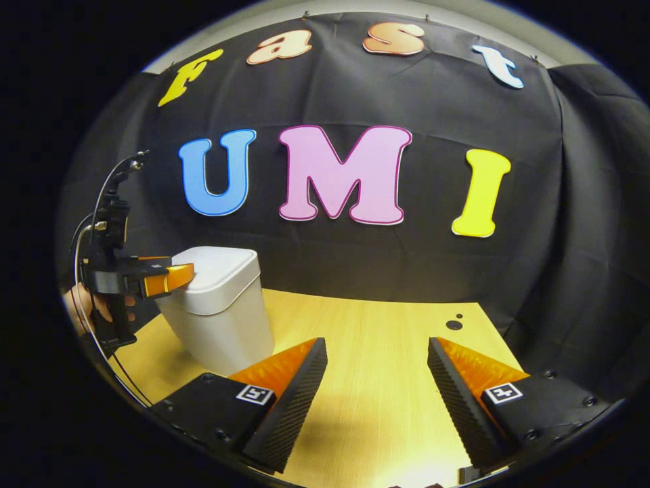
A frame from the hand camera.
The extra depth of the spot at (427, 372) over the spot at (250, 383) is 0.312 m.
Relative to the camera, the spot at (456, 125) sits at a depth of 0.423 m.
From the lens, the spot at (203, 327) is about 0.317 m away.
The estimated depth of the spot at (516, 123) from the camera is 0.356 m.
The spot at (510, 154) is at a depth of 0.406 m.
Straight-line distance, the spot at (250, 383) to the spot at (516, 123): 0.838 m.
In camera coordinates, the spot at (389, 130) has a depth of 0.470 m.
